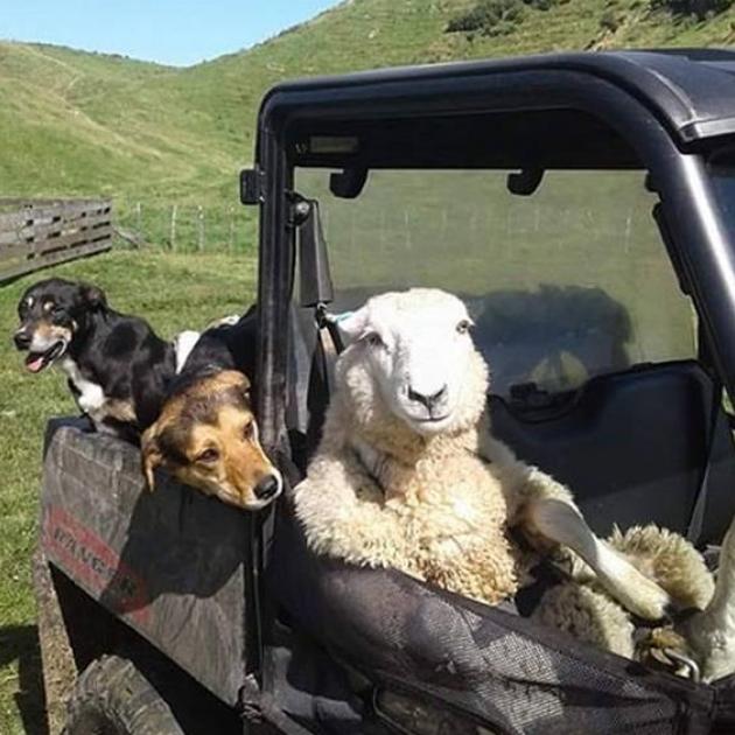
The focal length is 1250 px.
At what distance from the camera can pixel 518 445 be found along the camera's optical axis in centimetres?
268

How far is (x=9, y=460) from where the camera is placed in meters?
7.73

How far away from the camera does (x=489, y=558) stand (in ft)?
6.76

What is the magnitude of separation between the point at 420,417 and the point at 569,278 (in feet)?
3.59

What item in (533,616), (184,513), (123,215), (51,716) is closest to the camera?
(533,616)

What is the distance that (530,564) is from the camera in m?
2.18

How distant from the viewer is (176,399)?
259 centimetres

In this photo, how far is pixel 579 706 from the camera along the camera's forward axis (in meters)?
1.68

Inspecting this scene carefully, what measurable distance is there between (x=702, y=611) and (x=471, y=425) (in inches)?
19.2

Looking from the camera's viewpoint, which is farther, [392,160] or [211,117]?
[211,117]

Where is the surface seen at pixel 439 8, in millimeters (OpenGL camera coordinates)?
(4343, 21714, -75938)

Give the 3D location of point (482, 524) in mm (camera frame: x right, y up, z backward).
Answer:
(190, -260, -2076)

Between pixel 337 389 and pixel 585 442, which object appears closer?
pixel 337 389

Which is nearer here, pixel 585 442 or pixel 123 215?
pixel 585 442

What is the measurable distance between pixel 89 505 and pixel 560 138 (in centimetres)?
139

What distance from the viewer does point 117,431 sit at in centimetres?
351

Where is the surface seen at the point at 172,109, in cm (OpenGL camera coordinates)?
(-987, 1305, -6334)

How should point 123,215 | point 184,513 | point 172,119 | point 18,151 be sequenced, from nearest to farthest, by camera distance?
point 184,513 → point 123,215 → point 18,151 → point 172,119

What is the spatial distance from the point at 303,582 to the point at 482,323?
84 cm

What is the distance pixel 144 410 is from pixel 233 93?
66865mm

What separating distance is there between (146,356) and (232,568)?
8.14 ft

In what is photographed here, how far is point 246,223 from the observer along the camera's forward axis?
2553cm

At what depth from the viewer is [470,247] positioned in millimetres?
2764
